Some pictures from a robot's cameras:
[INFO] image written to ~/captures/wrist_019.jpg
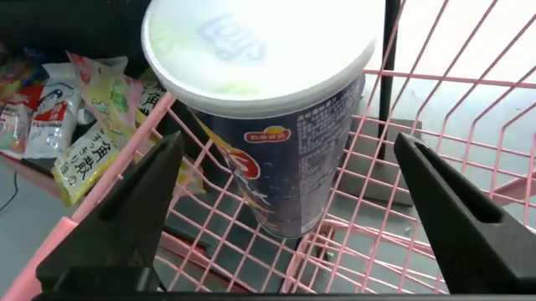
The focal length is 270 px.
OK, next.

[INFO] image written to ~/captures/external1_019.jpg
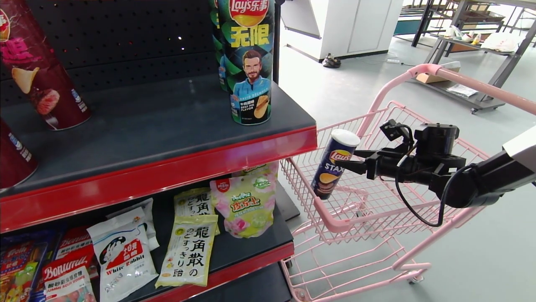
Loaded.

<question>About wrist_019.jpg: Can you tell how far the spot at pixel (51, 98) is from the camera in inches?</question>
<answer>23.1 inches or so.</answer>
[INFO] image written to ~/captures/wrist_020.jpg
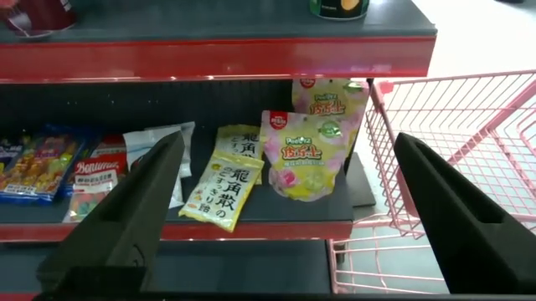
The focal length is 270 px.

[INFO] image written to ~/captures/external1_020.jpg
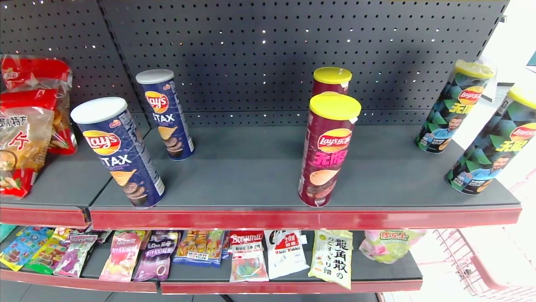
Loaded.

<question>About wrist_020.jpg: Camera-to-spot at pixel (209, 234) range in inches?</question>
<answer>It's roughly 23.6 inches from the lens.</answer>
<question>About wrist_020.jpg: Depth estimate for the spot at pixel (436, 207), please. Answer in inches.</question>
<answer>Maybe 3.7 inches.</answer>
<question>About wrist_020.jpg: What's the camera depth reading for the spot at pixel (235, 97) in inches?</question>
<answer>Around 27.9 inches.</answer>
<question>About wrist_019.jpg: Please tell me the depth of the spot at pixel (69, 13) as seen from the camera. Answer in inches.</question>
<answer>About 22.6 inches.</answer>
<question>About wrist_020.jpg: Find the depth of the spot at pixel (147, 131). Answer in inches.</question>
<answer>It's about 27.3 inches away.</answer>
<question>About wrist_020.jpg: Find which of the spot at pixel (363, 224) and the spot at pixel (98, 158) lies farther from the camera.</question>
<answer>I think the spot at pixel (363, 224).</answer>
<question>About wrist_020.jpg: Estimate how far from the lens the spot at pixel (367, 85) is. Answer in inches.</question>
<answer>I'd estimate 24.4 inches.</answer>
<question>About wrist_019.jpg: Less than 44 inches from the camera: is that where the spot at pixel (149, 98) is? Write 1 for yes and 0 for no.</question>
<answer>1</answer>
